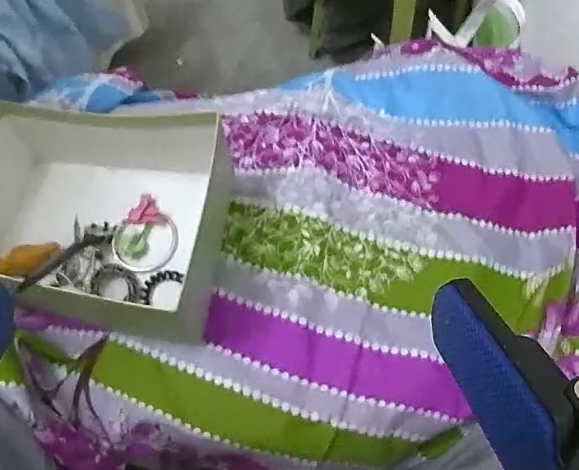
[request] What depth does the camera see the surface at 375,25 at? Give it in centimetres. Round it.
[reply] 112
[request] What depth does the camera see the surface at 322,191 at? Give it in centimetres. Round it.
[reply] 49
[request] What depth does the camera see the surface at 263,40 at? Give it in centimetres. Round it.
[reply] 119
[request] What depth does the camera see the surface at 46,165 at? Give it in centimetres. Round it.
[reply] 52
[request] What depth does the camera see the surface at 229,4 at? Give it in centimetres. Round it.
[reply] 126
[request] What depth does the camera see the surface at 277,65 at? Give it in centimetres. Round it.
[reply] 115
